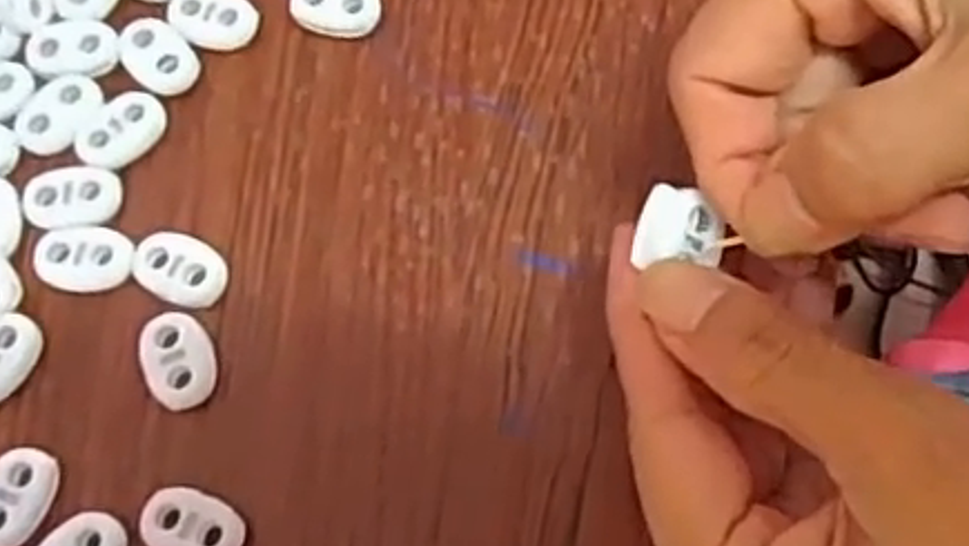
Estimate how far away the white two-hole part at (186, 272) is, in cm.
29.0
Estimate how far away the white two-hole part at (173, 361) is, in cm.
28.3
